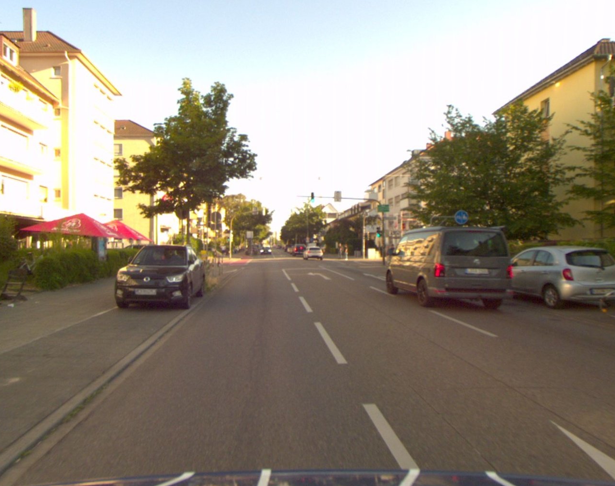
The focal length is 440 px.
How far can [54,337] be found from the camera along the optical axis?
7448 mm

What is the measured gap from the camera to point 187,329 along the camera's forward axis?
28.6 feet

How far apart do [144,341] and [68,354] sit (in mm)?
1307

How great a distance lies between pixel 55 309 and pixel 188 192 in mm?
6114

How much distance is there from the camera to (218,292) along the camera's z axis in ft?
51.5

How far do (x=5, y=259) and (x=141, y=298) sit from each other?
6.89 metres

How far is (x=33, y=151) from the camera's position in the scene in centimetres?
2520

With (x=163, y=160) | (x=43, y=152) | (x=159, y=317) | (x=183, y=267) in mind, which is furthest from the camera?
(x=43, y=152)

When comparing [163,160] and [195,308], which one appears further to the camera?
[163,160]

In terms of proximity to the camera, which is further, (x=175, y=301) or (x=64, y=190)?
(x=64, y=190)

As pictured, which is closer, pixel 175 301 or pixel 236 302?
pixel 175 301

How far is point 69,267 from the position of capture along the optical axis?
1429cm

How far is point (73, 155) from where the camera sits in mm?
27824

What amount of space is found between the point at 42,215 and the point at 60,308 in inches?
529

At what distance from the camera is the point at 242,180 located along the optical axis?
15.9m

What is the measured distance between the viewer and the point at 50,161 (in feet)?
89.7

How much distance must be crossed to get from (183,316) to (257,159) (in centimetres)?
804

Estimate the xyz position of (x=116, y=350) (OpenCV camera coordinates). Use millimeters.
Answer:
(-3272, 1745, 6790)

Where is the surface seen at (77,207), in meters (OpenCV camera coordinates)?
(-16.12, -2.40, 27.87)

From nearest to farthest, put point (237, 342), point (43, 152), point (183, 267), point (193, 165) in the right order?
point (237, 342), point (183, 267), point (193, 165), point (43, 152)

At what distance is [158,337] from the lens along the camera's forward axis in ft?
25.8

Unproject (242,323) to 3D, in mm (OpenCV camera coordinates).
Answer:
(-1646, 1746, 9411)

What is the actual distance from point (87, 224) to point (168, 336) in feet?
49.8
